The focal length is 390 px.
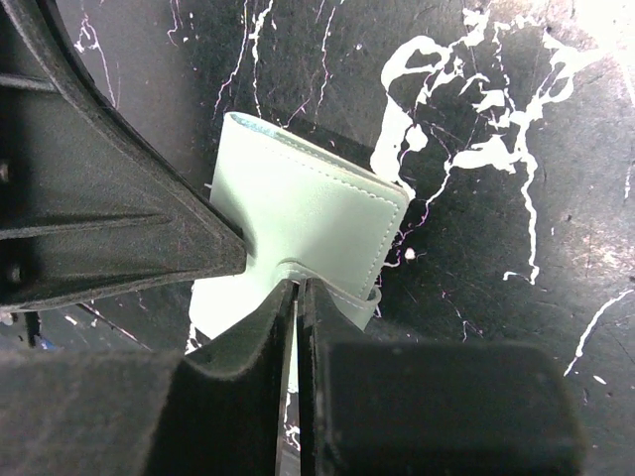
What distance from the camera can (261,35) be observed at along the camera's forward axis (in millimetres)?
142

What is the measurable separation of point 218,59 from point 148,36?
3.7 cm

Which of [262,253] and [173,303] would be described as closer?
[262,253]

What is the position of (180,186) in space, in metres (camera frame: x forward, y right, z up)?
(0.126, -0.045, 0.018)

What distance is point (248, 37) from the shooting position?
0.144m

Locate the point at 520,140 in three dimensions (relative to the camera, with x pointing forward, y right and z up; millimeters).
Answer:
(120, 63, 31)

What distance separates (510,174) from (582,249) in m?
0.034

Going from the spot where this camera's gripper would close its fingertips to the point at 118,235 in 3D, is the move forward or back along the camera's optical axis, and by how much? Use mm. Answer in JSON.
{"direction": "back", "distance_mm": 24}

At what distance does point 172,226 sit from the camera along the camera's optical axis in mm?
132

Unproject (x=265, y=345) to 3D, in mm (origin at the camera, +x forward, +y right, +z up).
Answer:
(84, -11, -22)

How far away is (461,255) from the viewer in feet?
0.463

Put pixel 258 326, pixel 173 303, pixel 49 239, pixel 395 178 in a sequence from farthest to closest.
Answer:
pixel 173 303 > pixel 395 178 > pixel 49 239 > pixel 258 326

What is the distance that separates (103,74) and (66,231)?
3.91 inches

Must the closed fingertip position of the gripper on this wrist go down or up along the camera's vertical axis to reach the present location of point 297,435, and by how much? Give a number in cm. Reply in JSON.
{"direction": "down", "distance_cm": 9.4}

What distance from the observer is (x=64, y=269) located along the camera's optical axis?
4.82 inches

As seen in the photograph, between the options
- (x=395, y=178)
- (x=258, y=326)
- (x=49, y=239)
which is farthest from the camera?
(x=395, y=178)

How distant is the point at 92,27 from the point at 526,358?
21.1cm

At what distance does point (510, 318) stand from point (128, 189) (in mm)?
139

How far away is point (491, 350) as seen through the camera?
0.113 feet

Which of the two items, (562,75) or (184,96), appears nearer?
(562,75)

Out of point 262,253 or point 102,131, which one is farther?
point 262,253

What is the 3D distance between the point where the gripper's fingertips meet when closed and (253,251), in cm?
2.4

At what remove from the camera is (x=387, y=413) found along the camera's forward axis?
3.1cm

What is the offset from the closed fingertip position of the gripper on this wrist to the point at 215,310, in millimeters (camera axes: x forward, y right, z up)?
(31, -39, -15)

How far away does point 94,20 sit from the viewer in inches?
6.70

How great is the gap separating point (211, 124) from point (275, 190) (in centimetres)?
4.9

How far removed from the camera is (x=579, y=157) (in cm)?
11.5
